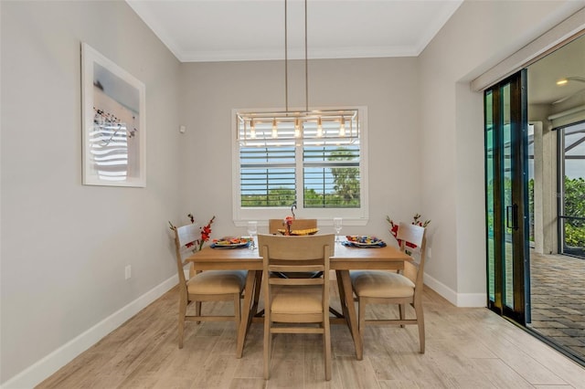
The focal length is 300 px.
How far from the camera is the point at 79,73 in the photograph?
2.23 metres

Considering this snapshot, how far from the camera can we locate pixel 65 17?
2.11 m

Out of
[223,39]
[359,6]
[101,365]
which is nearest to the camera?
[101,365]

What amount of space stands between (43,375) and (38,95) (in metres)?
1.74

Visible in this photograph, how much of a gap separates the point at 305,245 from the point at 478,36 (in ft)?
8.03

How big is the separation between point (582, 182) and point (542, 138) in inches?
20.8

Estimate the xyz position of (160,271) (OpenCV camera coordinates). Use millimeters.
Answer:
(-1508, 882, 3465)

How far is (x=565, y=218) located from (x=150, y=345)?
3.19 metres

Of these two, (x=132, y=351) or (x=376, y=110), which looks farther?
(x=376, y=110)

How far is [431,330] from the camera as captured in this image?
2539 mm

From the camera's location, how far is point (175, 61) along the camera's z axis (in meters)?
3.98

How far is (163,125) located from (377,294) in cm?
300

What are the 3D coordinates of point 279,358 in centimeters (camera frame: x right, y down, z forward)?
(-9, 115, 212)

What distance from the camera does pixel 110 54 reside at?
259 cm

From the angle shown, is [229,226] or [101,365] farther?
[229,226]

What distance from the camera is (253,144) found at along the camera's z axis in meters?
2.76

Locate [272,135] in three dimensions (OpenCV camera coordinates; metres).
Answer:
(-0.18, -0.53, 2.71)

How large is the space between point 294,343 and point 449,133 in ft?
8.43

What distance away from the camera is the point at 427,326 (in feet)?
8.58

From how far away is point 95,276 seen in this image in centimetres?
238

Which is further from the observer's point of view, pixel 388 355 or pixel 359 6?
pixel 359 6

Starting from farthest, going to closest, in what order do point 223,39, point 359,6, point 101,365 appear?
point 223,39 → point 359,6 → point 101,365

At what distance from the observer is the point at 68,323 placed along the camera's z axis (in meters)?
2.10
